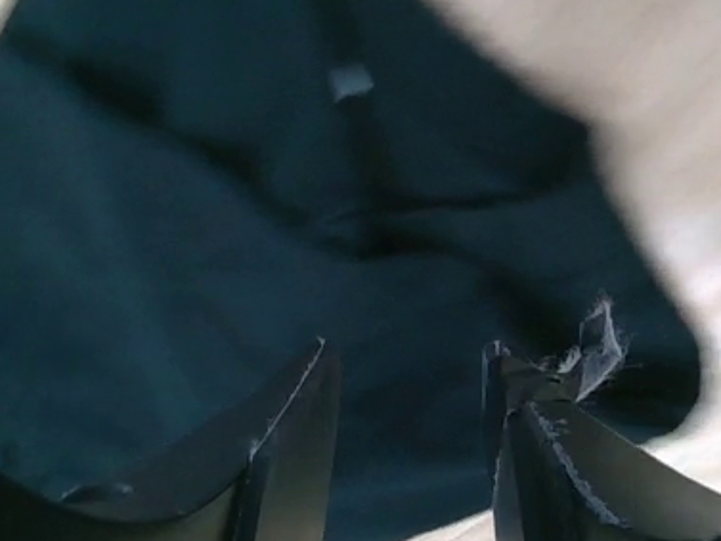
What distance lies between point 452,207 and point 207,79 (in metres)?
0.088

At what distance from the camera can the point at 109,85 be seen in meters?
0.258

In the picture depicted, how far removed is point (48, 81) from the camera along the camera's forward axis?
0.268 m

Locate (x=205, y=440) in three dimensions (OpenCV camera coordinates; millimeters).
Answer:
(-18, 20, 91)

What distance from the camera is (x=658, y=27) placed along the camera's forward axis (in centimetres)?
17.8

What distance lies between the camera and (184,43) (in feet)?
0.783

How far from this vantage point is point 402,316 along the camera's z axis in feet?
0.821

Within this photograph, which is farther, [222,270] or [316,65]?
[222,270]

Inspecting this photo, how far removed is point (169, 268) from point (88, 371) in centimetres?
8.2

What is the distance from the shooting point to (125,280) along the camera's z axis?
0.296 m

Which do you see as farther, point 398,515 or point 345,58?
point 398,515

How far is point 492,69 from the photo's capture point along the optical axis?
0.658 feet

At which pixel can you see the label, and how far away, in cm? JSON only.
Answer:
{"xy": [352, 83], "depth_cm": 22.0}

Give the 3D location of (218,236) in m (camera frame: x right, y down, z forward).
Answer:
(-0.049, -0.012, 0.266)

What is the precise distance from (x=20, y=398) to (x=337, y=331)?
0.182 m

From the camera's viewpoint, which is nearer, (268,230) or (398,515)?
(268,230)

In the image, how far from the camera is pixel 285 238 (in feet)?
0.836

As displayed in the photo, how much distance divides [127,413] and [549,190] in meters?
0.215
